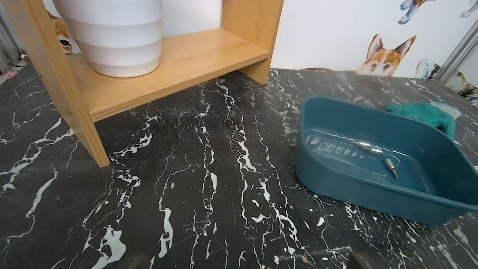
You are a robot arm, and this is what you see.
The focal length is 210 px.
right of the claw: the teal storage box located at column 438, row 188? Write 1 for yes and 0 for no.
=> 1
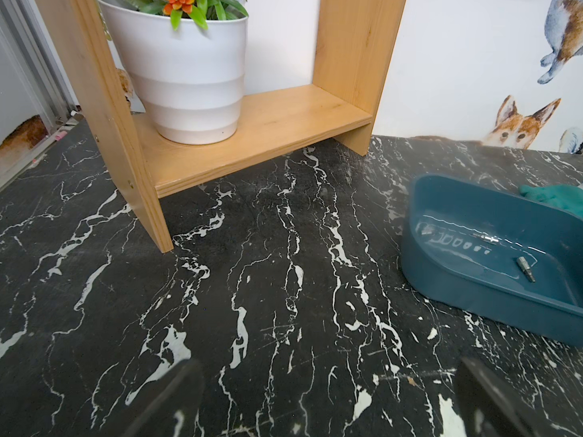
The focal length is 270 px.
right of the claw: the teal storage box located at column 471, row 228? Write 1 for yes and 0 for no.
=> 1
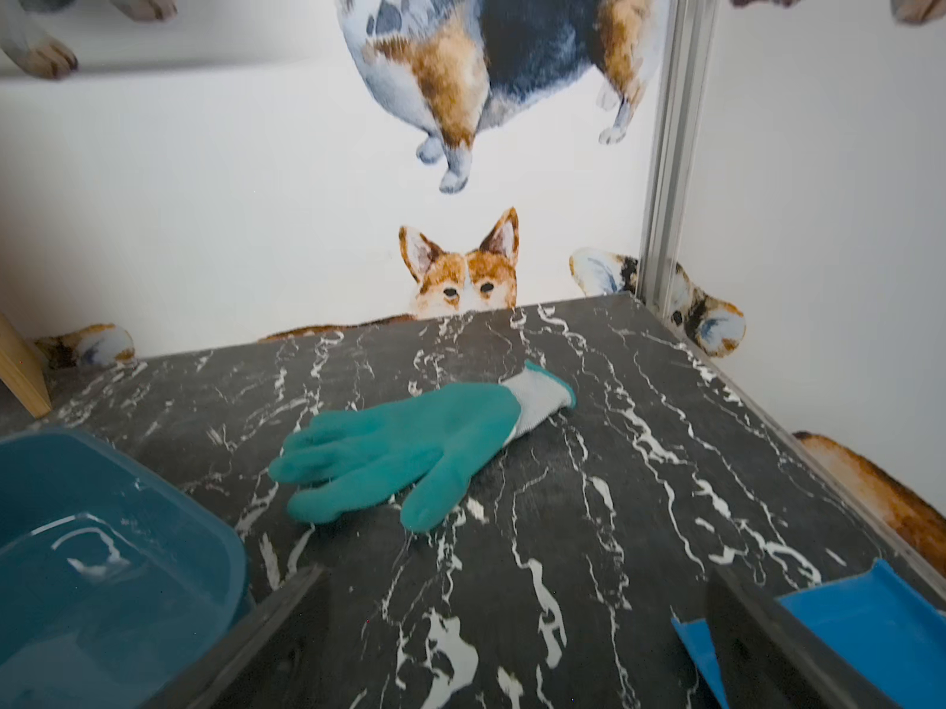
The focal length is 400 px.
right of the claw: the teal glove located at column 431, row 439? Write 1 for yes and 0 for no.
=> 0
